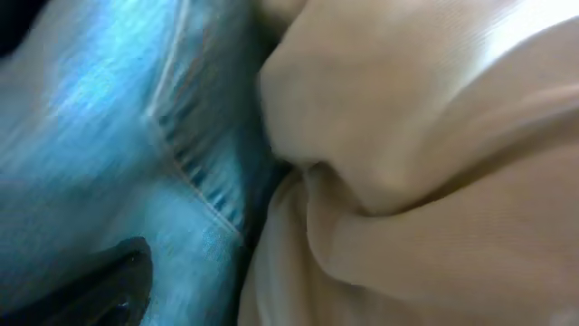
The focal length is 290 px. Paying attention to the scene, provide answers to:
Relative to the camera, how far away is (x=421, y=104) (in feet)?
0.260

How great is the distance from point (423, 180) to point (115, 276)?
8.2 centimetres

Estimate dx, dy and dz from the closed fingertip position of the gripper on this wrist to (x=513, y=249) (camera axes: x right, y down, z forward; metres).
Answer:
(0.050, -0.015, -0.031)

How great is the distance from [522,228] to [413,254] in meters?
0.024

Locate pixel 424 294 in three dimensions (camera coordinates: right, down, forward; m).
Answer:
(0.033, 0.033, 0.073)

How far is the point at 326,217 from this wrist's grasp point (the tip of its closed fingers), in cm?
2.0

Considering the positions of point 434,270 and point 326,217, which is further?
point 326,217

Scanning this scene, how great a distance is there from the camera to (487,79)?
0.075 m

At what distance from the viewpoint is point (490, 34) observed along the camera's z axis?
7.4 centimetres

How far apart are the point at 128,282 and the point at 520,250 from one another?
8.9 centimetres

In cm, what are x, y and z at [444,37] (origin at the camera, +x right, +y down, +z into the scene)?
(4.0, -3.3, 7.6)

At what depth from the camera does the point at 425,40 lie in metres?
0.077

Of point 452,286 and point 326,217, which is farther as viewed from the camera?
point 326,217

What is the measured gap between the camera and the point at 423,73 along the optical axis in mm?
78

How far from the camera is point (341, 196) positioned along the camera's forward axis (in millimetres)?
100

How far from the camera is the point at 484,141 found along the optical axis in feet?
0.244

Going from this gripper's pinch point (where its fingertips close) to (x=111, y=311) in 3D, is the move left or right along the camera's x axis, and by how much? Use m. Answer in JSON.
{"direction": "left", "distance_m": 0.037}

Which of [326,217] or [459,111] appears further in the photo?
[326,217]

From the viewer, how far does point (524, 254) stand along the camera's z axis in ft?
0.205

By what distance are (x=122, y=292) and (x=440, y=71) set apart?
0.313 feet

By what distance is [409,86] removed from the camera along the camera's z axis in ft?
0.261

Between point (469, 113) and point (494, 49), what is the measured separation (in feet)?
0.056

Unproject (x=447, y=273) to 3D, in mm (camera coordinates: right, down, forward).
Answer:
(37, 26, 69)

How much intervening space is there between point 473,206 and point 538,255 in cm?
1.5
